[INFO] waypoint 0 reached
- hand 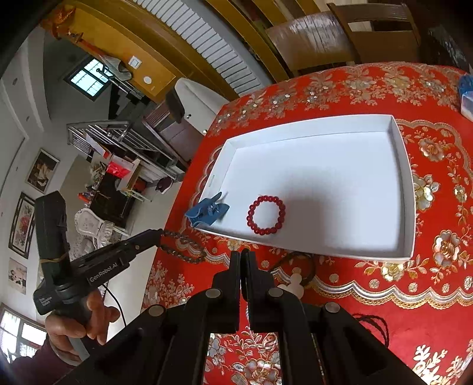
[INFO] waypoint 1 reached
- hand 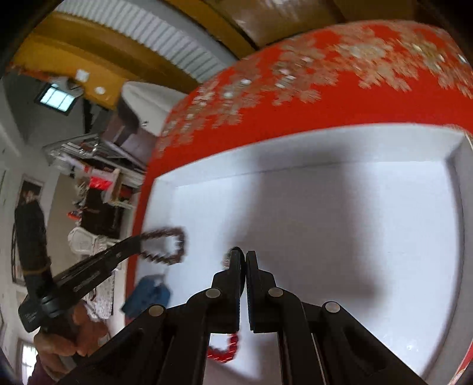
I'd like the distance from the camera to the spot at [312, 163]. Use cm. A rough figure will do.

Roughly 13 cm.

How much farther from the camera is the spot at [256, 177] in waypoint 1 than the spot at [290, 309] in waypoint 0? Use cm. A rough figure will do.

10 cm.

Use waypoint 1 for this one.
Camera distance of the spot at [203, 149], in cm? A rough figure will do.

Roughly 24 cm.

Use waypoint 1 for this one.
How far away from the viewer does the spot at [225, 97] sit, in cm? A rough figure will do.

Roughly 26 cm.

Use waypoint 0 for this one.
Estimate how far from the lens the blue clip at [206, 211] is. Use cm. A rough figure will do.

Roughly 30 cm.

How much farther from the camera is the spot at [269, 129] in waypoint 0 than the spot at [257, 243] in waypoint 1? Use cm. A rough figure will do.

17 cm.

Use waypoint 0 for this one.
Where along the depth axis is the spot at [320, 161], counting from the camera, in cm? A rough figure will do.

Roughly 25 cm.

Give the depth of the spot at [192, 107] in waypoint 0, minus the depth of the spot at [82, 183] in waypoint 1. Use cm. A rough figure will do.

-175 cm.

